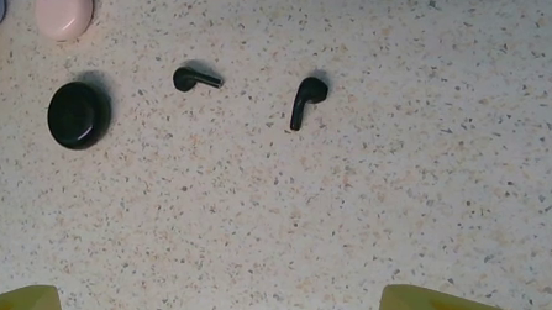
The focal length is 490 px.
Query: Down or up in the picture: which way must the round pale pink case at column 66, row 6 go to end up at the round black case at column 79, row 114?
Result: down
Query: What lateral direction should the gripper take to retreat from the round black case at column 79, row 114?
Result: right
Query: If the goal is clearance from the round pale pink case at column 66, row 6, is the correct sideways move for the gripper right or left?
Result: right
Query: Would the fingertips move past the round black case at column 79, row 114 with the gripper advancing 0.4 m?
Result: yes
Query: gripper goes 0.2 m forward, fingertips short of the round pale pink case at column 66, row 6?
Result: yes
